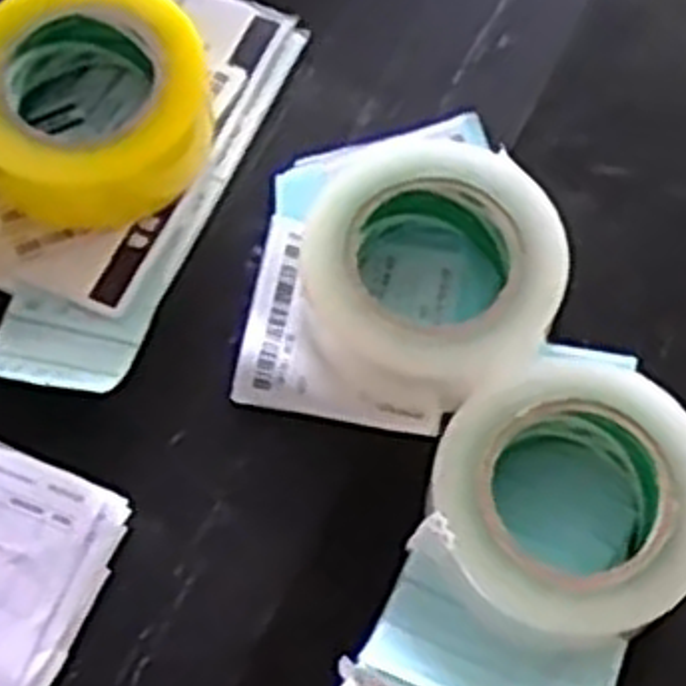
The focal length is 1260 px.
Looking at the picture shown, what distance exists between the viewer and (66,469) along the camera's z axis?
1.967 feet

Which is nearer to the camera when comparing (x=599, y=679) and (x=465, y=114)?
(x=599, y=679)

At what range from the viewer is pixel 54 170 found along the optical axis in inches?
24.66

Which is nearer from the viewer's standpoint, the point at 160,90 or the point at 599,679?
the point at 599,679

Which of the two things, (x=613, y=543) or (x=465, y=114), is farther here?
(x=465, y=114)

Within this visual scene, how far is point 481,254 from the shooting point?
0.63m

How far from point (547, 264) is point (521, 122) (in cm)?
11.4

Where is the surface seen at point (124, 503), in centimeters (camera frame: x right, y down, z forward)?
(-10.2, 7.5, 58.8)

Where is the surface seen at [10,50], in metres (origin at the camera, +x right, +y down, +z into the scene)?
(-0.161, -0.141, 0.617)

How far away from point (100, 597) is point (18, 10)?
29.2cm

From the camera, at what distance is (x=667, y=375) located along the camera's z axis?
621mm

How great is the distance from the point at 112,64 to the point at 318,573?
29.3cm

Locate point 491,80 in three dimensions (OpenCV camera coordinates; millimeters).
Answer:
(79, -140, 674)

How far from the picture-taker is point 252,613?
0.57 metres

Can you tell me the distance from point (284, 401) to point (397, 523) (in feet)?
0.27

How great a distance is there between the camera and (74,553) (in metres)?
0.58

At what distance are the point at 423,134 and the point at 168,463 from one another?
0.706ft

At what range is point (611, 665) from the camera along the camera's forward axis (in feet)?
1.83

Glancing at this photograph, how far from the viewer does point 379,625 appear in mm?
557

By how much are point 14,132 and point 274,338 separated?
162 mm

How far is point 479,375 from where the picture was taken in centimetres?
58.4
